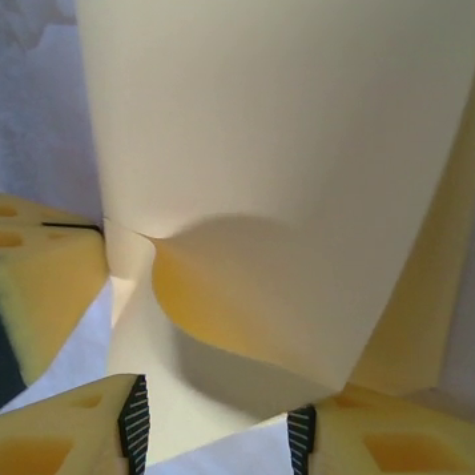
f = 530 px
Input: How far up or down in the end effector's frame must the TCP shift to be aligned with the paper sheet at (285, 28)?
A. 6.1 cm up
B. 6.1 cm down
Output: A
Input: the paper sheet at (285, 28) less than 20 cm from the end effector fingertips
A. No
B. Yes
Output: B
